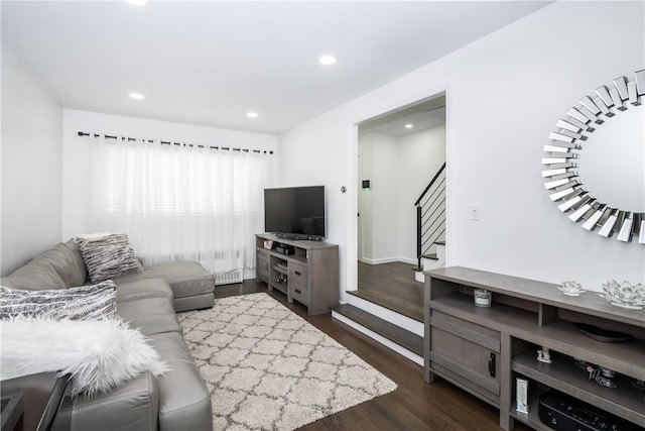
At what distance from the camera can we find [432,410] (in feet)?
6.21

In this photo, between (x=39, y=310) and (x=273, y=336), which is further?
(x=273, y=336)

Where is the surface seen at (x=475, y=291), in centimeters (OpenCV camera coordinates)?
(104, 51, 207)

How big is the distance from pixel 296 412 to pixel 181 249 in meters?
3.39

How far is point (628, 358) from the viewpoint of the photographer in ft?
4.37

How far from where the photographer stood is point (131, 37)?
7.31 feet

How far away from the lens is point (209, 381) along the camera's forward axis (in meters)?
2.16

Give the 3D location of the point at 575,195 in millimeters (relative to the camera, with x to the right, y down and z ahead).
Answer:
(1487, -118, 1788)

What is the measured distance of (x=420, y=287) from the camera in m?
3.91

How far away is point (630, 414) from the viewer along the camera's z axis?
1.30 meters

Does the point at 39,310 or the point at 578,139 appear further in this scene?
the point at 578,139

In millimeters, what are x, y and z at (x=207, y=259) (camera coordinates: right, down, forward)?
(-1798, 691, 4750)

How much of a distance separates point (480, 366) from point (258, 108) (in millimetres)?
3511

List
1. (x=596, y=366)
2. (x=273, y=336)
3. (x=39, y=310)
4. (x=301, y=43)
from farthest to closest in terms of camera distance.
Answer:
(x=273, y=336) → (x=301, y=43) → (x=596, y=366) → (x=39, y=310)

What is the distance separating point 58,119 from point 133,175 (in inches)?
38.7

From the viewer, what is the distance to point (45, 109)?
3.18 metres

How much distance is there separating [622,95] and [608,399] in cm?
151

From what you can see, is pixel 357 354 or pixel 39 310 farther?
pixel 357 354

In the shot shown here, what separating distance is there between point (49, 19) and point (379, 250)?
5.26 m

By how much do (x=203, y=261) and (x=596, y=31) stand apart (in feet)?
15.9

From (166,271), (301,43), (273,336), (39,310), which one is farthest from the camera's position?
(166,271)

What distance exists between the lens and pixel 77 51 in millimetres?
2445

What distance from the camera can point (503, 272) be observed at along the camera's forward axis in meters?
2.15
